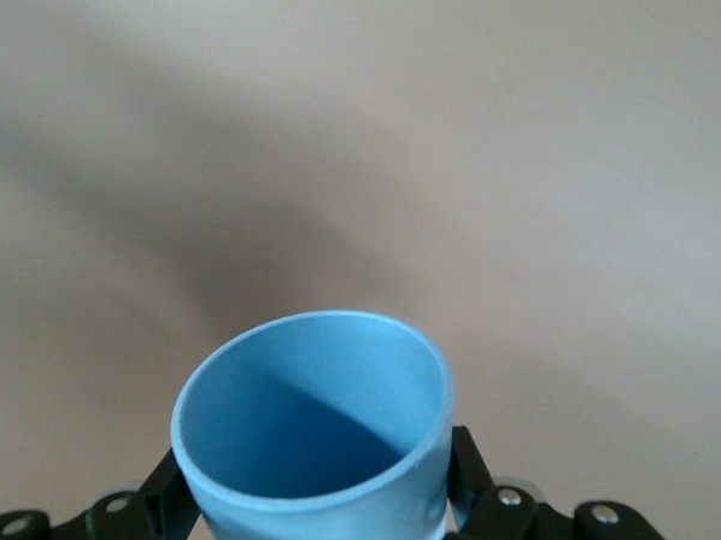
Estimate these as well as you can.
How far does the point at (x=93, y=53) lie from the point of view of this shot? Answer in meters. 0.325 meters.
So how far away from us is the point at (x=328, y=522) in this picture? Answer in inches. 4.0 inches.
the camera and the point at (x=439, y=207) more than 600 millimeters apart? No.
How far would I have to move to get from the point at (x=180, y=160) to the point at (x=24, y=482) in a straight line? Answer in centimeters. 34.2 centimeters.
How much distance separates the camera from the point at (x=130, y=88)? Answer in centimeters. 32.5 centimeters.
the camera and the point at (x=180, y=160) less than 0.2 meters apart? No.
